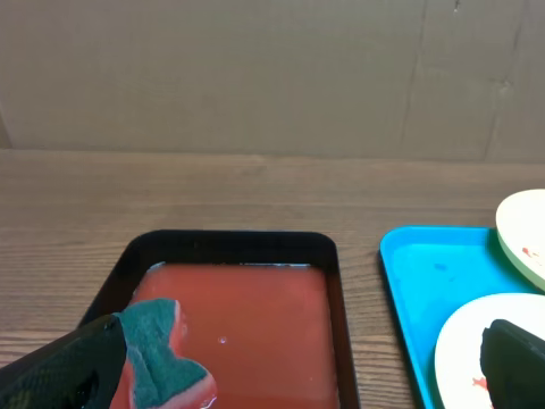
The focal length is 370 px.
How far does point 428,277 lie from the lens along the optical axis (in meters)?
0.34

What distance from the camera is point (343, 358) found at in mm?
260

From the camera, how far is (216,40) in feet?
1.79

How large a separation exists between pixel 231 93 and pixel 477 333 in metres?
0.47

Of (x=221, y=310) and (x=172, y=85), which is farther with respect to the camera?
(x=172, y=85)

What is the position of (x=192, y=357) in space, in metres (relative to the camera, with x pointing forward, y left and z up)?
(0.282, 0.059, -0.115)

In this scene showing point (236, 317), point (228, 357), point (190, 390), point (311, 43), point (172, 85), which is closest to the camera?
point (190, 390)

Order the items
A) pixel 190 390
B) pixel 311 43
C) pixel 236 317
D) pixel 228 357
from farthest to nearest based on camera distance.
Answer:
1. pixel 311 43
2. pixel 236 317
3. pixel 228 357
4. pixel 190 390

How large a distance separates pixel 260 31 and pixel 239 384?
46.6 cm

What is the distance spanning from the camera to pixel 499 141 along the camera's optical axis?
0.58 metres

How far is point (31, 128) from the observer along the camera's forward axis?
0.64 metres

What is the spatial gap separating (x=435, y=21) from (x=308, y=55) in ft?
0.61

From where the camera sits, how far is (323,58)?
1.786 ft

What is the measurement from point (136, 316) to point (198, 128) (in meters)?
0.40

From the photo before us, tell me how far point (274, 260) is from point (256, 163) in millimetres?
261

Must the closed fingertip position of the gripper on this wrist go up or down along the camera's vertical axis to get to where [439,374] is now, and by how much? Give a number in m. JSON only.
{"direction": "down", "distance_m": 0.082}

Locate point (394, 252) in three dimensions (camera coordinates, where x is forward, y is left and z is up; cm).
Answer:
(38.0, -12.9, -5.1)

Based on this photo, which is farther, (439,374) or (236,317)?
(236,317)

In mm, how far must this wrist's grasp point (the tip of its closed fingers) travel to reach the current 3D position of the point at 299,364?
197

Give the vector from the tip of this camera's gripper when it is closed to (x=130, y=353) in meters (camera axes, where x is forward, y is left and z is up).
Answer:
(0.154, 0.100, -0.064)

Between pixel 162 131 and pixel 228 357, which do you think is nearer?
pixel 228 357

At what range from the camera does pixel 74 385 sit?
0.261 feet

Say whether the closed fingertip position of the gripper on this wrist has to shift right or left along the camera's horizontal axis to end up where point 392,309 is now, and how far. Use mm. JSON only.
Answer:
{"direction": "right", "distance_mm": 99}

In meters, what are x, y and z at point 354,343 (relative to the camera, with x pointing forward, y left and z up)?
(0.288, -0.066, -0.111)

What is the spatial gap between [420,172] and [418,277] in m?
0.26

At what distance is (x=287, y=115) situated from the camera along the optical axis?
0.59m

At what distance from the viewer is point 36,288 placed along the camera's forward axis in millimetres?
355
